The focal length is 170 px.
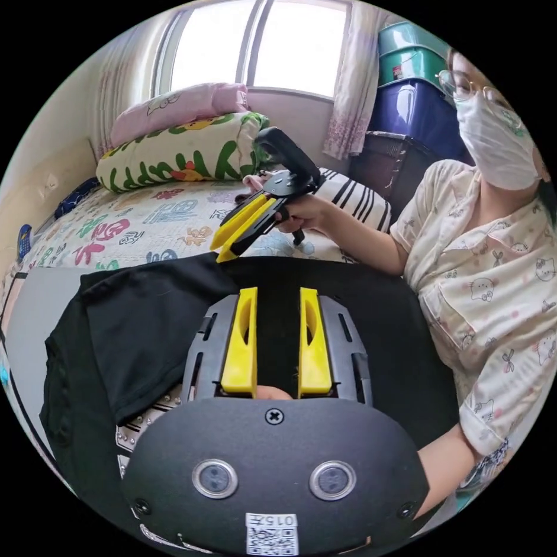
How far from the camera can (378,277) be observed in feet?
1.499

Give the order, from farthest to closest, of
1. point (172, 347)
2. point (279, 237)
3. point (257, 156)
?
point (257, 156) > point (279, 237) > point (172, 347)

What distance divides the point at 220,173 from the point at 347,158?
1.160 m

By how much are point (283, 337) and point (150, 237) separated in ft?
1.744

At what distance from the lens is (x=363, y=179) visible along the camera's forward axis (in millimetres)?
1125

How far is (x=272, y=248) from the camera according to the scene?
1.562ft

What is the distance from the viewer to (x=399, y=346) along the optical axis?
30.1cm

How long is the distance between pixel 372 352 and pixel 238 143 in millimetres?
1054

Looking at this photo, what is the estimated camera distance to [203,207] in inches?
24.09

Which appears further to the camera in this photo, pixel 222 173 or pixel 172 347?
pixel 222 173

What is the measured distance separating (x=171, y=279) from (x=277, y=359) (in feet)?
0.931

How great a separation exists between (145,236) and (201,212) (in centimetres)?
22.7

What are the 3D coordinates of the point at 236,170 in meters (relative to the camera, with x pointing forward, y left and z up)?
(0.816, 0.236, 0.610)

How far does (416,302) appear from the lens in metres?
0.403

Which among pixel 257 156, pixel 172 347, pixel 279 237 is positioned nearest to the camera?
pixel 172 347

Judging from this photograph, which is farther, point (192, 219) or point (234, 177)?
point (234, 177)

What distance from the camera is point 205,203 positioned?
2.101 ft

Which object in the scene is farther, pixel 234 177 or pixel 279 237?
pixel 234 177

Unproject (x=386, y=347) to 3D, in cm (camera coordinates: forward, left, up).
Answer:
(29.8, -23.5, -14.6)

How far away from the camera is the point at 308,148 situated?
1.296 metres

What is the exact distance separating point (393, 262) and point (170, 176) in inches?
49.74

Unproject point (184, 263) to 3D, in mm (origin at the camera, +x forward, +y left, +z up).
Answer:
(361, 223, 37)

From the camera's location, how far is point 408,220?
1.381 feet
